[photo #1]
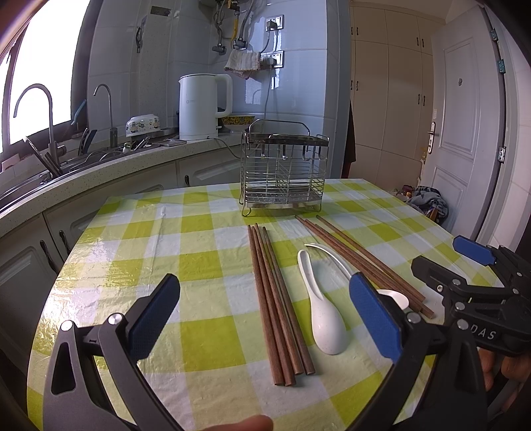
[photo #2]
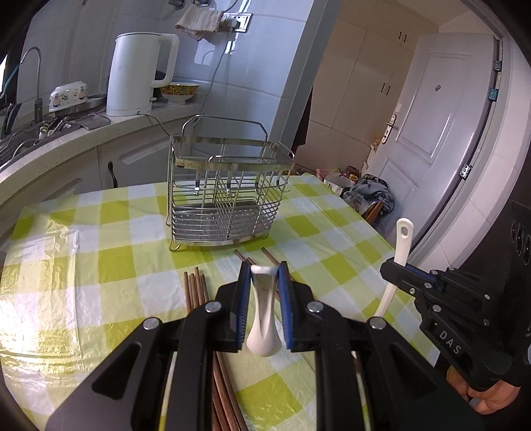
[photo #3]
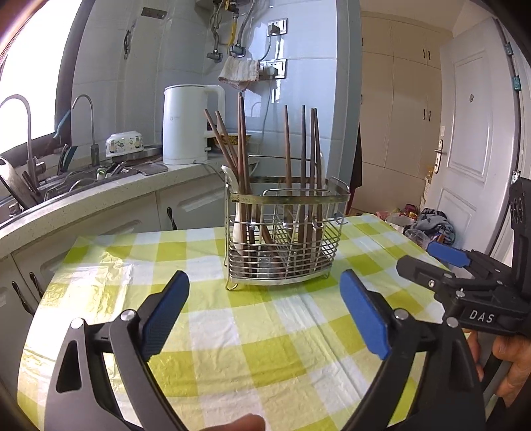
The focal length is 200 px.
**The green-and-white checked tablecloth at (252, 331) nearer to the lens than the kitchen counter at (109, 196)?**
Yes.

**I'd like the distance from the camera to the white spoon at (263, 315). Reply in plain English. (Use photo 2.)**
Approximately 120 millimeters.

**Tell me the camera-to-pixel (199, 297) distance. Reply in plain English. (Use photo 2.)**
Around 228 millimeters.

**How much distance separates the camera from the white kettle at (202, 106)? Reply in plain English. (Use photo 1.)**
Depth: 619 millimeters.

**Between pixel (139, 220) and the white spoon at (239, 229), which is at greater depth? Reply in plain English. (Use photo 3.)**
Pixel (139, 220), I'd say.

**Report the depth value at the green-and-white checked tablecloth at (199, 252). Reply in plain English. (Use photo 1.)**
Estimated at 283 millimeters.

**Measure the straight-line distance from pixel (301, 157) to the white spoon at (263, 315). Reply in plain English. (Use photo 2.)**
approx 2535 millimeters

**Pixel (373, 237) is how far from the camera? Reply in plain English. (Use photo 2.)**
459 millimeters.

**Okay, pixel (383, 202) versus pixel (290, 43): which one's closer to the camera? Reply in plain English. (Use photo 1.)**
pixel (383, 202)

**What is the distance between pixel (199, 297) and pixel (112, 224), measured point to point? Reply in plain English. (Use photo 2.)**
Somewhere around 194 millimeters.

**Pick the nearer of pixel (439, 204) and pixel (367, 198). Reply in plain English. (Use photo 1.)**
Pixel (367, 198), it seems.

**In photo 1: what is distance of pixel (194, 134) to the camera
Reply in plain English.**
The camera is 656 millimeters from pixel (194, 134).

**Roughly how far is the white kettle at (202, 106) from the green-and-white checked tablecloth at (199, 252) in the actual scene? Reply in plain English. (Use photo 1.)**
568 millimeters or so.

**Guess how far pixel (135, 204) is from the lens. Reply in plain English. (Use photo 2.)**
318 millimeters or so.

